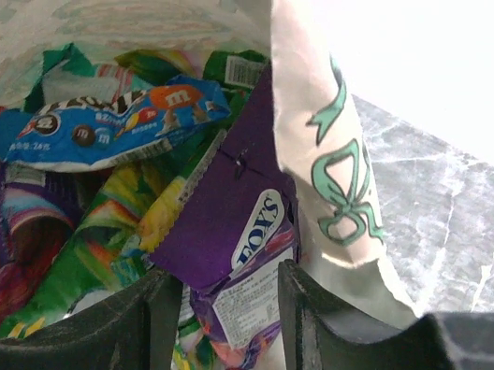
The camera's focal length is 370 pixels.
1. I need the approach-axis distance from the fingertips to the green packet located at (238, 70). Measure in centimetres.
Around 16.2 cm to go.
